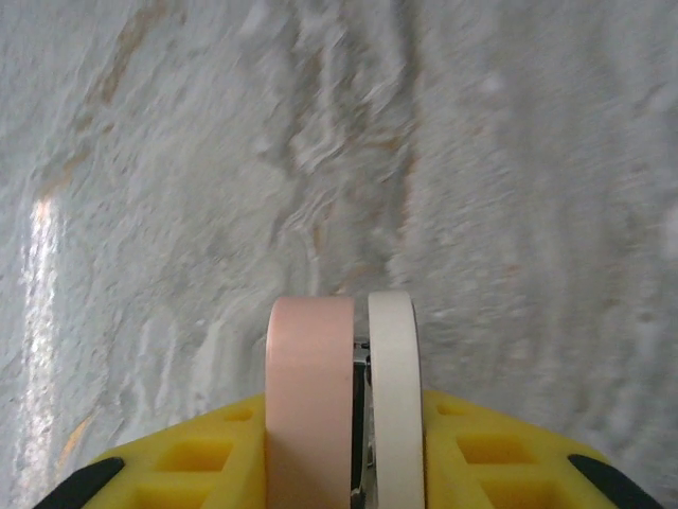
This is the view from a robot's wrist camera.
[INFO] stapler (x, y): [310, 403]
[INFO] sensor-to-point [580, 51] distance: 21.1 cm.
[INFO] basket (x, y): No basket in this image.
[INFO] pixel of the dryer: No dryer in this image.
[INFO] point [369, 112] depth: 18.7 cm.
